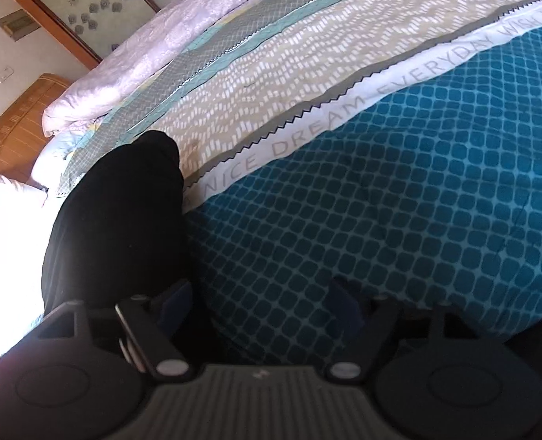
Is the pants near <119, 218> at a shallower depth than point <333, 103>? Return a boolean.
true
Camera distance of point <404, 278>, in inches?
approx. 5.3 in
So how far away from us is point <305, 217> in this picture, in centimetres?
approx. 19.7 cm
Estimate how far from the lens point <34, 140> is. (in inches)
approx. 45.8 in
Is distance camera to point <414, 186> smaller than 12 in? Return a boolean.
true
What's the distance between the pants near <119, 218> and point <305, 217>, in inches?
approx. 5.1 in
